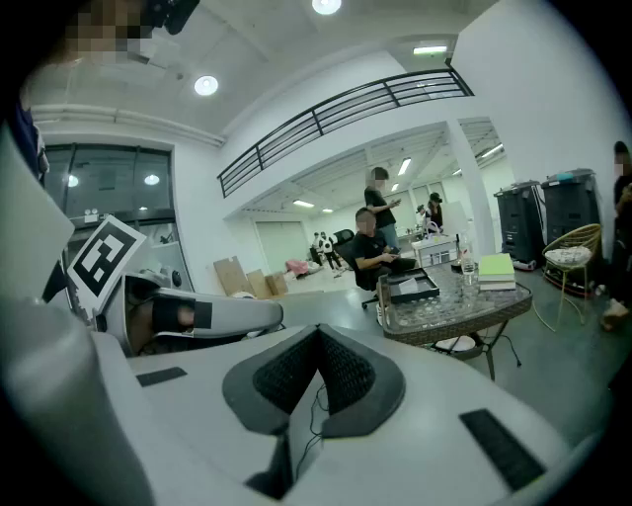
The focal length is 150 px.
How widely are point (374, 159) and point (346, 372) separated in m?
4.01

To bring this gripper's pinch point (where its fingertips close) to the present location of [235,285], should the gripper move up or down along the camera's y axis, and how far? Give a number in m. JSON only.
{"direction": "down", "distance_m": 0.761}

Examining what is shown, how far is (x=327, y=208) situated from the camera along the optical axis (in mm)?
5565

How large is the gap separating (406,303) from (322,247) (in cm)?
466.1

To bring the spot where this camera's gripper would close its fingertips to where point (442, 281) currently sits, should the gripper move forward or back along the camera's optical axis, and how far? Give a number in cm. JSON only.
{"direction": "forward", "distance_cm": 54.0}

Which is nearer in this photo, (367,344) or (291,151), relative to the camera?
(367,344)

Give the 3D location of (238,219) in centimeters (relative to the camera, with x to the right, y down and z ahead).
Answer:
(-231.4, -94.8, 405.9)

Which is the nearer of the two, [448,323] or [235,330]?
[235,330]

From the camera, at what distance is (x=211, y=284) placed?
3072mm

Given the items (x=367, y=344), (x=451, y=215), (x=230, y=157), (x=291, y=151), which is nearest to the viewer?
(x=367, y=344)

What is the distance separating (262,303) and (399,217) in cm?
627.4

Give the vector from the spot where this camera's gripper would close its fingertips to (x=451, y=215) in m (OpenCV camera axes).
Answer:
(0.769, -0.258, 0.559)

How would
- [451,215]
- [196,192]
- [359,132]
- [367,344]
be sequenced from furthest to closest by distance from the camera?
[196,192], [359,132], [451,215], [367,344]

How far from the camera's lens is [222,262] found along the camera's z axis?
322.5 cm

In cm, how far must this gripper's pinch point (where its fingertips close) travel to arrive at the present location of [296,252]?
569.8

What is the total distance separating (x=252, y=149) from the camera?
3088 mm

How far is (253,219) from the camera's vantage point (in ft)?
14.75

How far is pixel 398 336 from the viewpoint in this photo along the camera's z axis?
1.394 ft

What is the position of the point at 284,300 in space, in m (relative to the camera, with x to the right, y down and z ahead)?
(-0.757, 1.149, 3.378)

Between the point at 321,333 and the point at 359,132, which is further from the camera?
the point at 359,132

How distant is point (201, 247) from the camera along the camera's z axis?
3.03 metres

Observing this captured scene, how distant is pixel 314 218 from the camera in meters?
6.02

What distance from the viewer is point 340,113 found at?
2220mm

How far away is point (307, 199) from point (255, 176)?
1886 mm

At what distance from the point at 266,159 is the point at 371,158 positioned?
2.38 m

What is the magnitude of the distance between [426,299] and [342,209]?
218.77 inches

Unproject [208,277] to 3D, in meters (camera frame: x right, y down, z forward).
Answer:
(-2.544, 0.592, 3.048)
